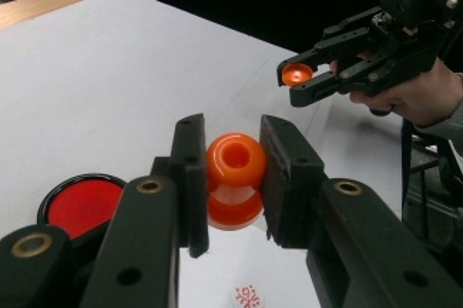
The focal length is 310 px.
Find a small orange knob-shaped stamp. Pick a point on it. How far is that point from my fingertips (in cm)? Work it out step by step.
Where the fingertips would meet: pixel (224, 157), depth ≈ 10.8 cm
Small orange knob-shaped stamp: pixel (234, 153), depth ≈ 9.9 cm
Forward = object depth - fingertip depth = 9.9 - 10.8 = -0.9 cm
Right of the fingertips ≈ 0.3 cm
Down from the fingertips ≈ -0.1 cm
Straight-line distance = sqrt(forward^2 + right^2 + down^2) = sqrt((-0.9)^2 + 0.3^2 + (-0.1)^2) = 1.0 cm
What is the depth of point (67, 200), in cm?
21.7
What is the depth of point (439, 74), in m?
0.277
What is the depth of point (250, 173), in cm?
9.5
